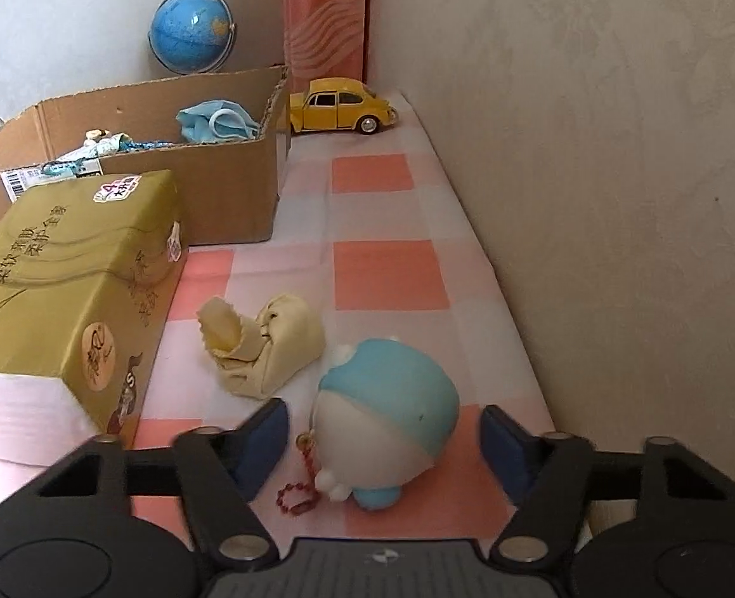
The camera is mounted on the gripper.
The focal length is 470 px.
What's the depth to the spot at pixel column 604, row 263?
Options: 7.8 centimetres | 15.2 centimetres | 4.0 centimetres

15.2 centimetres

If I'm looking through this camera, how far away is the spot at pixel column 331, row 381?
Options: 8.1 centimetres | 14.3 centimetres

14.3 centimetres

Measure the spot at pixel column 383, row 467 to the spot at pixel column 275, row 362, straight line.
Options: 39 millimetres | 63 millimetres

63 millimetres

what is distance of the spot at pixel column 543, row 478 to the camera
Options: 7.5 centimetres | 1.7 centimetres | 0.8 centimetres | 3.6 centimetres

7.5 centimetres

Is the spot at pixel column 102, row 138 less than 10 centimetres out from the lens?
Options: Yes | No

No

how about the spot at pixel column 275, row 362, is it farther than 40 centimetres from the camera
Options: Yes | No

No

